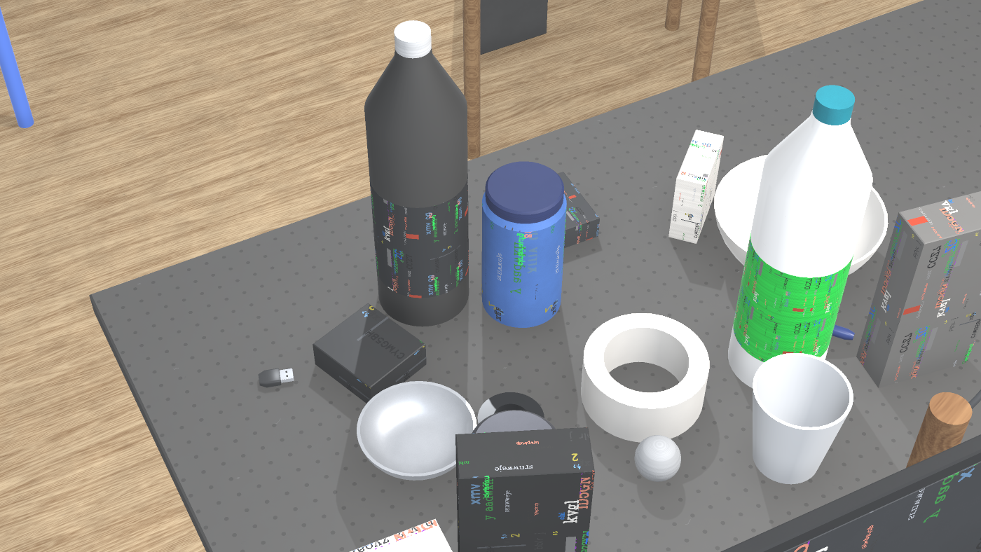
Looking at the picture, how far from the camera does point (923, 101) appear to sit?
158.0cm

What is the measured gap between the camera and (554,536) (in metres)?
1.061

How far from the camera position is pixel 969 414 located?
98.4 cm

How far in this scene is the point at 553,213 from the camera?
1244mm

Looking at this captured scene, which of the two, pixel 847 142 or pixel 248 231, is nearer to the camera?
pixel 847 142

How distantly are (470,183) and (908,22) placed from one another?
59.5 centimetres

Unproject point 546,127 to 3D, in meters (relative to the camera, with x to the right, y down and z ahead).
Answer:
(0.101, -0.267, 2.521)

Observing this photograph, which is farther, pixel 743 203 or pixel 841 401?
pixel 743 203

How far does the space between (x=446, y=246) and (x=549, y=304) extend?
0.121 meters

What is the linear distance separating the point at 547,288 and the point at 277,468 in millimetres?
296

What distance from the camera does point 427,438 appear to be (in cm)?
124.4

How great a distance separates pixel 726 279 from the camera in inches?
54.59

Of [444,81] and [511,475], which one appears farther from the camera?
[444,81]

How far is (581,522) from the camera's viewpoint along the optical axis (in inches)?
41.31

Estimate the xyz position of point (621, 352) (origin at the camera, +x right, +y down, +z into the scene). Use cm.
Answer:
(12.0, 7.0, 129.4)

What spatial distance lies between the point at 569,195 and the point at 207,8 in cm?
154.7

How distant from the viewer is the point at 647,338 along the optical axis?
1.287 meters
